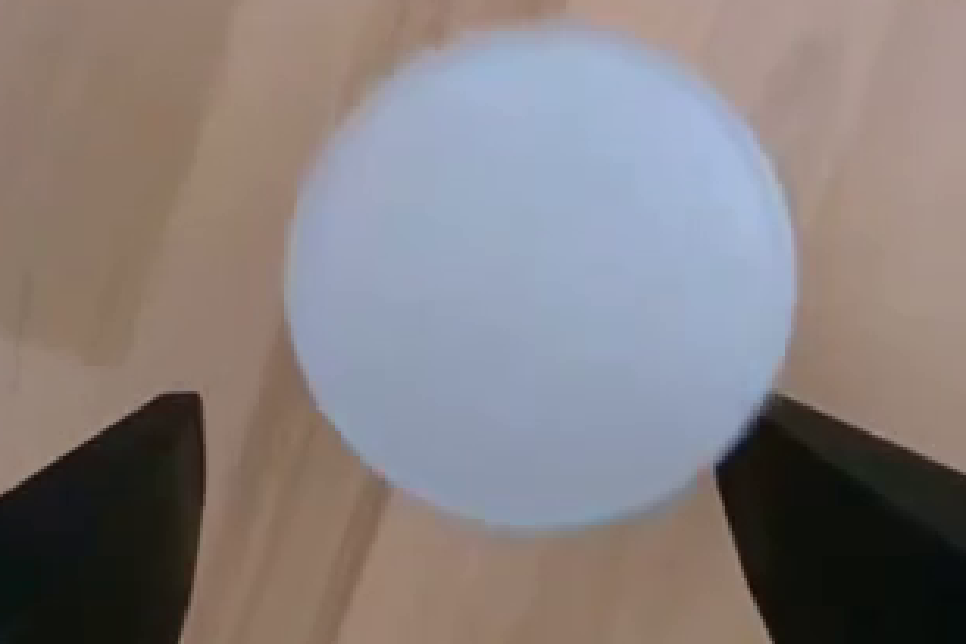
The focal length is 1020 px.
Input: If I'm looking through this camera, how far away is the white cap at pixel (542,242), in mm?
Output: Approximately 86 mm.
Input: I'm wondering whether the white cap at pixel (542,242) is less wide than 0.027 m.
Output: No.
